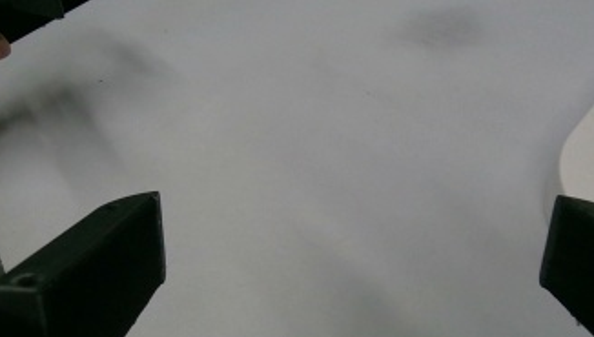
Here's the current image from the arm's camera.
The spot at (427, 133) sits 0.24m from the camera.
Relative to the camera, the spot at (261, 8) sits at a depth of 0.39m.
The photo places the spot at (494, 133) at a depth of 0.23m.
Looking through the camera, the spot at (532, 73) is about 0.25m away.
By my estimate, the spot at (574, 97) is 0.23m from the camera.
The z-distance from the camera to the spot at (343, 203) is 0.23m.
